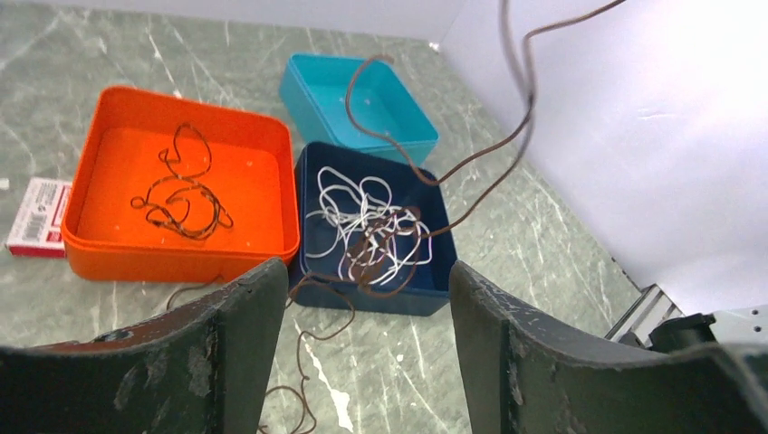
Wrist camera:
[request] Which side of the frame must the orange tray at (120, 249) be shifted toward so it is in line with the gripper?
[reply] right
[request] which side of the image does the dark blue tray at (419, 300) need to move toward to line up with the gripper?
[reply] left
